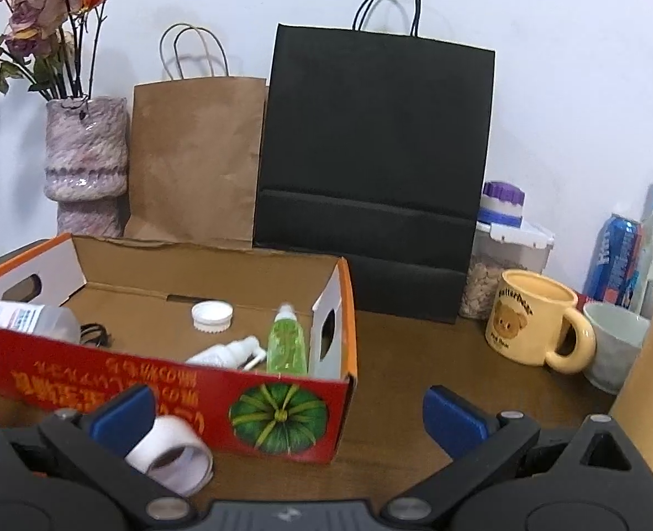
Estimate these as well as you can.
Query: Next, the distance between point (395, 238) and point (66, 335).
(A) 28.4 inches
(B) 13.5 inches
Result: (B)
Query: Along the viewing direction, how far away is point (134, 10)?
(A) 19.7 inches
(B) 28.7 inches
Result: (A)
Query: Distance between point (299, 277) and point (151, 123) please
(A) 18.4 inches
(B) 5.3 inches
(C) 8.1 inches
(D) 12.2 inches
Result: (D)
